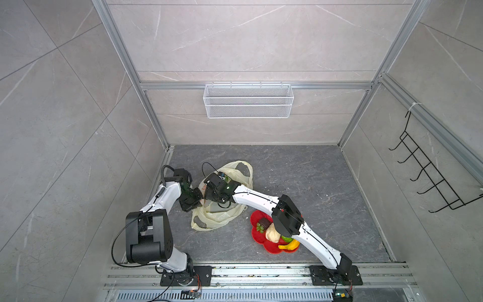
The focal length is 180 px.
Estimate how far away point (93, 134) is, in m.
0.679
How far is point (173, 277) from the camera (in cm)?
68.7
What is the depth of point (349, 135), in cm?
118.1
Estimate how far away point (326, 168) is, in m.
1.112
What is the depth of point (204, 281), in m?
0.735
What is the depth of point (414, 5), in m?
0.697
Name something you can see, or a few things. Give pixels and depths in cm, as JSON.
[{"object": "dark brown fake fruit", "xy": [265, 222], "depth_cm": 84.0}, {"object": "aluminium mounting rail", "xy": [119, 275], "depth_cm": 76.5}, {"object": "white wire mesh basket", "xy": [218, 104], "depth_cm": 95.2}, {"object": "black wire hook rack", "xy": [452, 201], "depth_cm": 59.7}]
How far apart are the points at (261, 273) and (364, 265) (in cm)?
44.5
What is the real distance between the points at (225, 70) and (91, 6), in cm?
53.3
